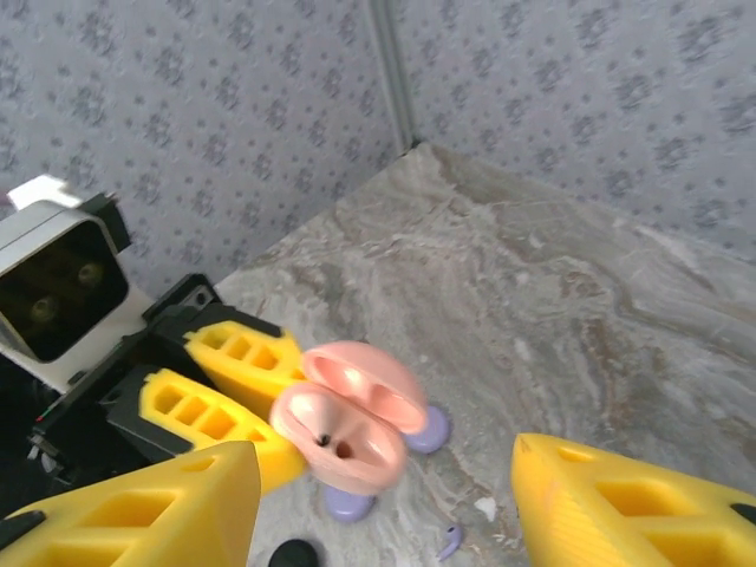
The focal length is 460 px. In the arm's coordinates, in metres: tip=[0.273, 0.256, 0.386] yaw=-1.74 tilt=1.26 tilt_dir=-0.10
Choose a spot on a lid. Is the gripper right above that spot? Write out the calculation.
Lid: at (352, 369)
Where the gripper would land: below the image
Offset right in the image ≈ -0.018 m
Offset up in the image ≈ 0.050 m
Image right, in the arm's axes = (cos(yaw), sin(yaw)) = (cos(-1.74), sin(-1.74)) = (-0.168, -0.986)
Image up, in the arm's axes = (-sin(yaw), cos(yaw)) = (0.986, -0.168)
Move = offset right × image right + offset up × image up = -0.018 × (-0.168, -0.986) + 0.050 × (0.986, -0.168) = (0.052, 0.009) m
Goal = tip + move = (0.273, 0.256) + (0.052, 0.009) = (0.325, 0.265) m
Distance to move = √(0.052² + 0.009²) = 0.053 m
Lined up (within 0.02 m)? 0.053 ≥ 0.02, so no
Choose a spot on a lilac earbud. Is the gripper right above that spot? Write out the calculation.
Lilac earbud: at (455, 532)
Where the gripper would land: below the image
Offset right in the image ≈ -0.015 m
Offset up in the image ≈ 0.100 m
Image right, in the arm's axes = (cos(yaw), sin(yaw)) = (cos(-1.74), sin(-1.74)) = (-0.168, -0.986)
Image up, in the arm's axes = (-sin(yaw), cos(yaw)) = (0.986, -0.168)
Move = offset right × image right + offset up × image up = -0.015 × (-0.168, -0.986) + 0.100 × (0.986, -0.168) = (0.101, -0.002) m
Goal = tip + move = (0.273, 0.256) + (0.101, -0.002) = (0.374, 0.254) m
Distance to move = √(0.101² + (-0.002)²) = 0.101 m
Lined up (within 0.02 m)? 0.101 ≥ 0.02, so no
